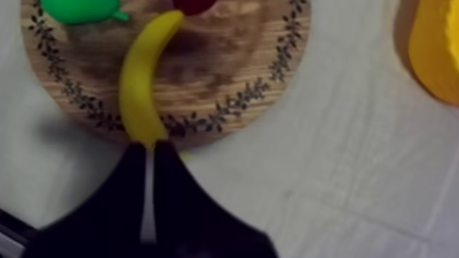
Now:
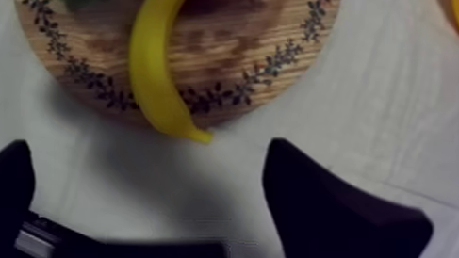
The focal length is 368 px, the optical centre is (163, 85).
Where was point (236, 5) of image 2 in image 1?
[214, 46]
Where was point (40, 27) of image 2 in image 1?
[43, 52]
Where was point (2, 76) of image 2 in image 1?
[2, 92]
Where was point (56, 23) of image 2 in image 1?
[57, 49]
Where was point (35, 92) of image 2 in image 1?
[31, 109]
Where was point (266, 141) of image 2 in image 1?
[234, 166]
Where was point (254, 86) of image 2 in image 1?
[225, 116]
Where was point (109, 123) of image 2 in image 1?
[96, 142]
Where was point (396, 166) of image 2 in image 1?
[352, 195]
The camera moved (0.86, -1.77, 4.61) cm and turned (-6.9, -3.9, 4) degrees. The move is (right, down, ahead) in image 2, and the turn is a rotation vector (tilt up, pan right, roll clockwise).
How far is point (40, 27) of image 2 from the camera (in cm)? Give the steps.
Match in image 1: (43, 52)
Lens distortion: too large to triangulate
Depth by eye ≈ 31.7 cm
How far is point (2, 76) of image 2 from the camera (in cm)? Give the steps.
Match in image 1: (2, 92)
Lens distortion: too large to triangulate
Depth by eye ≈ 33.2 cm
